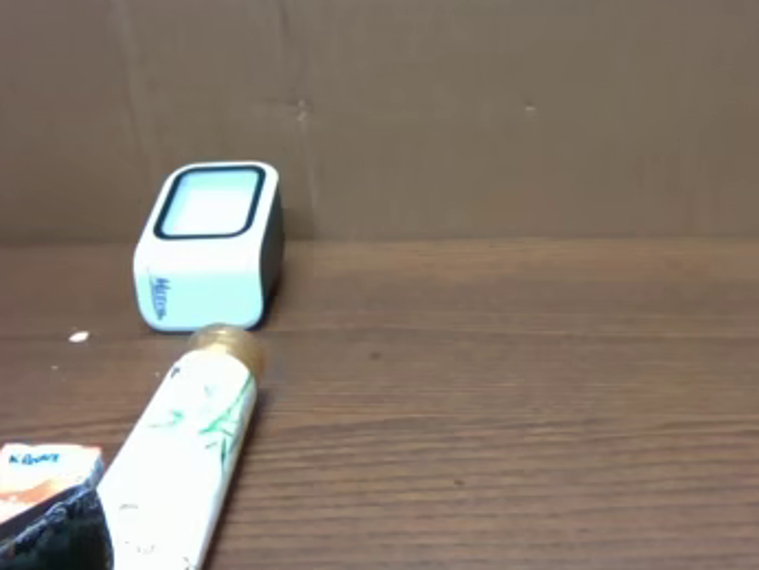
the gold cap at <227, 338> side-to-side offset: 13.3 centimeters to the left.
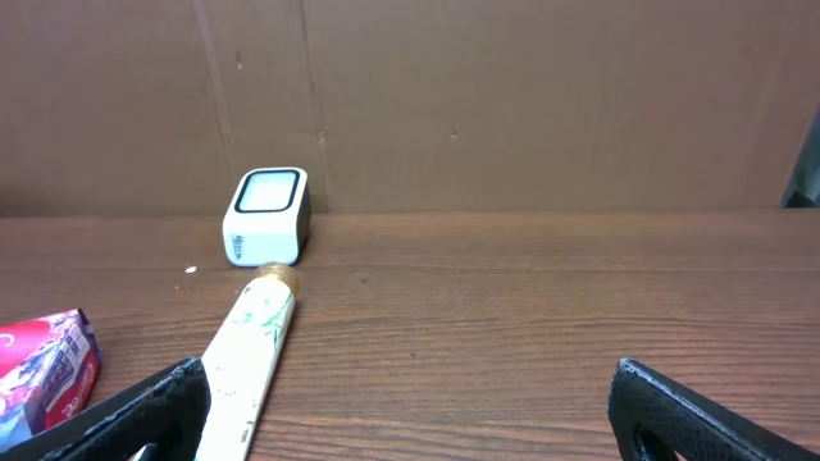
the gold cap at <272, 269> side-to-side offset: 13.9 centimeters to the left.
